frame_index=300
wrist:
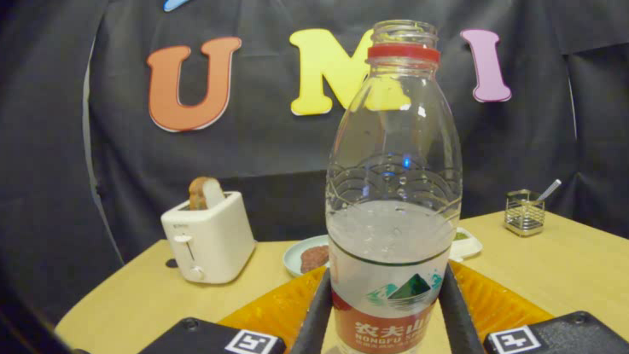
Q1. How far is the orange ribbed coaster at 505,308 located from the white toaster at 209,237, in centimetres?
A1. 45.3

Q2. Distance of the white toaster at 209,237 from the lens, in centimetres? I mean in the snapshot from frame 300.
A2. 44.9

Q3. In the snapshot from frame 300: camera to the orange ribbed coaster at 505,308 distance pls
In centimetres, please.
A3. 7.8

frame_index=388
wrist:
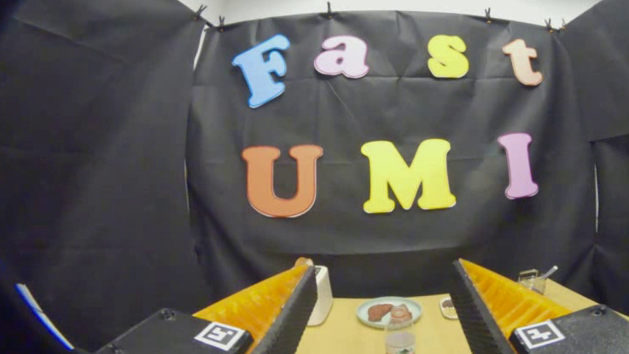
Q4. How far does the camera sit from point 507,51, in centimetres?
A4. 97.6

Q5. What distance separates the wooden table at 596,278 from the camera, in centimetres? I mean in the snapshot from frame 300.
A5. 26.1

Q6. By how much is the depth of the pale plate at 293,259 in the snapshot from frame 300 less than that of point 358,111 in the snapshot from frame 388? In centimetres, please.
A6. 51.3

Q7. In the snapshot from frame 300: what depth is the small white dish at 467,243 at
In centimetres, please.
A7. 50.6

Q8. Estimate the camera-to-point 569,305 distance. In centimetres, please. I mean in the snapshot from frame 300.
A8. 23.8

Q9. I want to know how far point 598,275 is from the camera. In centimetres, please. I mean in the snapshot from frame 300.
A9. 26.4

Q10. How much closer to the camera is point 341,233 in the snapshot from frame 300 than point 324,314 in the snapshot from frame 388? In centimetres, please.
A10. 62.3

